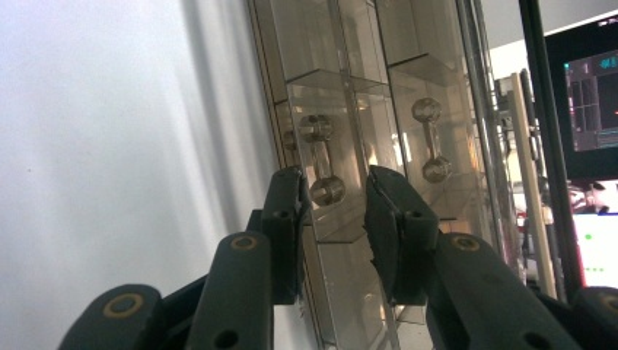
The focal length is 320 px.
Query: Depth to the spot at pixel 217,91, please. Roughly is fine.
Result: about 16 cm
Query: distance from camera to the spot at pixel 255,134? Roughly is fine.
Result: about 17 cm
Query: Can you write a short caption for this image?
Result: A black two-fingered gripper reaches toward clear plastic compartments with metal handles.
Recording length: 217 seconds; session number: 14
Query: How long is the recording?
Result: The recording is 217 seconds long.
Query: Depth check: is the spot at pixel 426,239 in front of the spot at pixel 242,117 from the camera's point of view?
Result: yes
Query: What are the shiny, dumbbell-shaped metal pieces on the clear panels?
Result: They look like handles for the clear plastic drawers or doors.
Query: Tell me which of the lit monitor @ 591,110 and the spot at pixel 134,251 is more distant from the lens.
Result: the lit monitor @ 591,110
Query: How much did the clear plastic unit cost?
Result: Can't tell from the photo.
